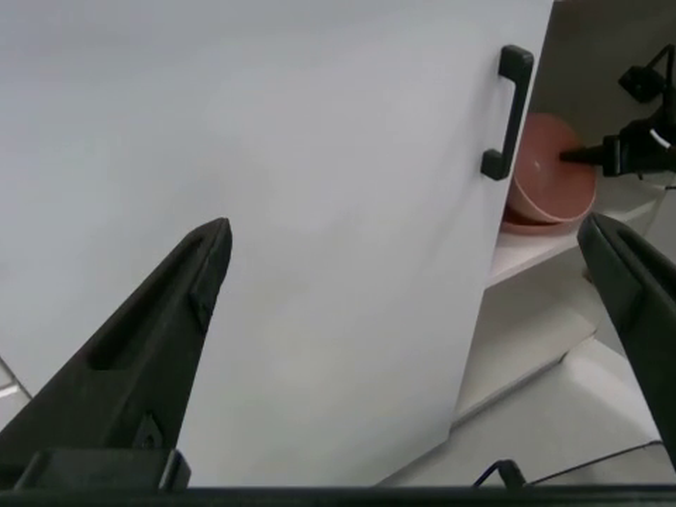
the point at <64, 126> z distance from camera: 20 centimetres.
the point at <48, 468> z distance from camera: 7 centimetres.
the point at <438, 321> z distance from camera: 46 centimetres.
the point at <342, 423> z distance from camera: 46 centimetres.
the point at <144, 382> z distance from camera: 8 centimetres.
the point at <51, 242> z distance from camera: 22 centimetres.
